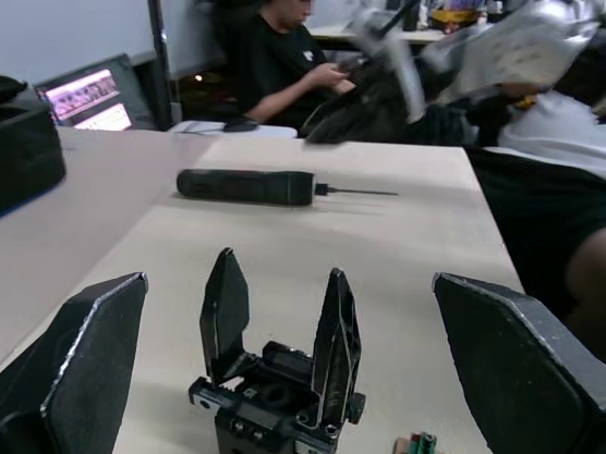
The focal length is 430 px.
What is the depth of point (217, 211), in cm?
51.3
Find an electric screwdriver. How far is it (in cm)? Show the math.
Pixel: (286, 187)
Edges: (286, 205), (287, 171)
Size in the image = √((287 - 286)² + (205 - 171)²) = 34 px
Real size ≈ 4.0 cm
Distance = focal length · real size / size in the image = 430 · 4.0 / 34 = 50.6 cm
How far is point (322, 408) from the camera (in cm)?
18.3
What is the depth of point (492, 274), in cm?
38.2
